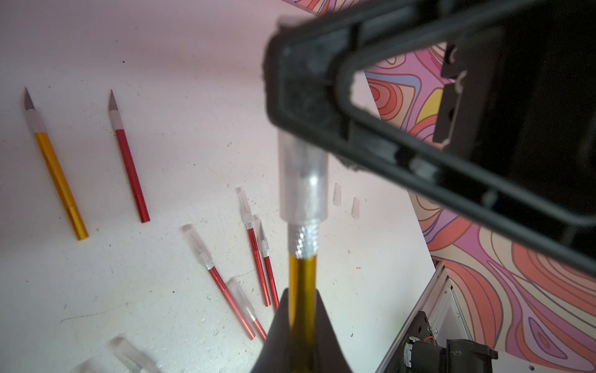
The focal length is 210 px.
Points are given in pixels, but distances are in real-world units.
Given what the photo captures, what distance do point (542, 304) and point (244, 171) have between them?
718mm

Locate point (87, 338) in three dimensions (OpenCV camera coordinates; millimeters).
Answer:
(-173, 118, 169)

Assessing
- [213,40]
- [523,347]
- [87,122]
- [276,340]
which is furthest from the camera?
[523,347]

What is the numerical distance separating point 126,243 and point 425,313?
0.571 meters

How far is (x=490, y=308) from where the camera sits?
55.1cm

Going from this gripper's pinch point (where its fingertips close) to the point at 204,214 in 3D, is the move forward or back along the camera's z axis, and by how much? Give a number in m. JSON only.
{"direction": "forward", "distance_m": 0.153}

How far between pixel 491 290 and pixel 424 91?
0.523m

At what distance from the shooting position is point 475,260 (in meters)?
0.554

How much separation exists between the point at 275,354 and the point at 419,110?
0.673 meters

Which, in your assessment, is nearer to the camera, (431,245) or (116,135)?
(116,135)

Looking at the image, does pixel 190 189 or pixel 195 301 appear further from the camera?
pixel 190 189

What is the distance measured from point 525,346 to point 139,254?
0.840 meters

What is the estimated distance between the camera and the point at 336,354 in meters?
0.060

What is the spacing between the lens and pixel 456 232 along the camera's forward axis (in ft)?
1.884

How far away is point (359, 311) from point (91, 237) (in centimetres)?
37.7

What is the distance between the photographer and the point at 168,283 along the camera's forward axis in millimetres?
210

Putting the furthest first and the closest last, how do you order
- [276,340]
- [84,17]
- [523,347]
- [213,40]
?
[523,347]
[213,40]
[84,17]
[276,340]

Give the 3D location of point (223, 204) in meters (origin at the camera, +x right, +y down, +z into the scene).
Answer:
(-0.096, 0.025, 0.264)

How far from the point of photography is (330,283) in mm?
338

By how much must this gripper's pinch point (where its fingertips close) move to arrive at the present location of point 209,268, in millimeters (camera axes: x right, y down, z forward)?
(-100, 39, 139)

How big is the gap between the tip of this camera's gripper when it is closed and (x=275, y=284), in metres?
0.202

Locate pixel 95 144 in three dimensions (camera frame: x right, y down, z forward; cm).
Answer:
(-19.9, -3.6, 20.3)

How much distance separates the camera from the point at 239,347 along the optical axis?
23.4cm

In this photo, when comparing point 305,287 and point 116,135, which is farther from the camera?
point 116,135

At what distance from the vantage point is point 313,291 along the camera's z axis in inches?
3.02

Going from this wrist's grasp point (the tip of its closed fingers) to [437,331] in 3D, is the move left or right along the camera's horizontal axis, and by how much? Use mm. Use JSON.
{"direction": "right", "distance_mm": 326}

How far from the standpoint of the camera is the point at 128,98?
0.231 metres
